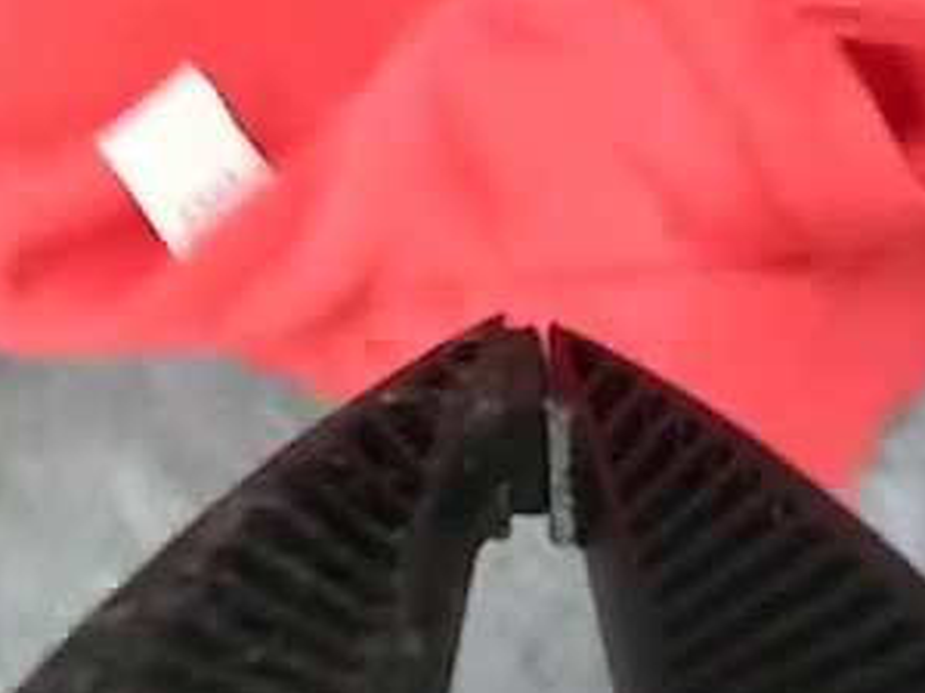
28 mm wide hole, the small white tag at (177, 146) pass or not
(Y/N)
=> Y
